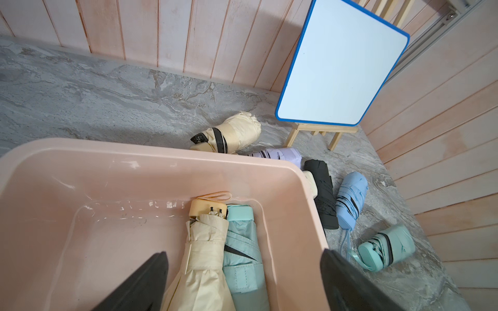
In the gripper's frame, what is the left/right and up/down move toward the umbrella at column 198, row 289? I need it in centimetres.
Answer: 5.3 cm left, 12.5 cm down
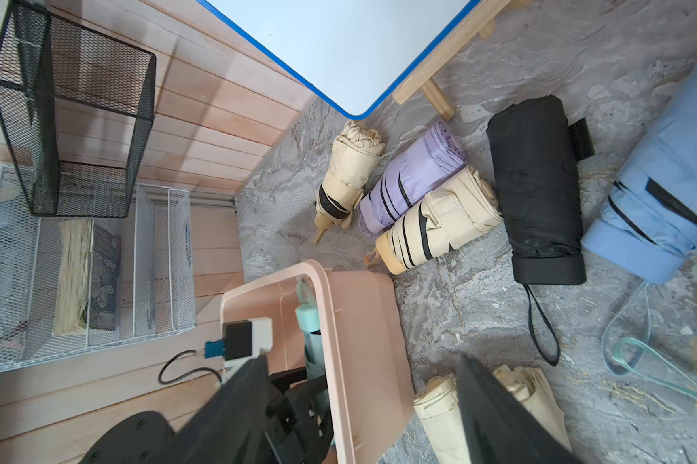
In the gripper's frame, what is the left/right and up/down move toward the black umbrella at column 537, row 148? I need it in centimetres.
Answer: 14.9 cm right, 3.4 cm up
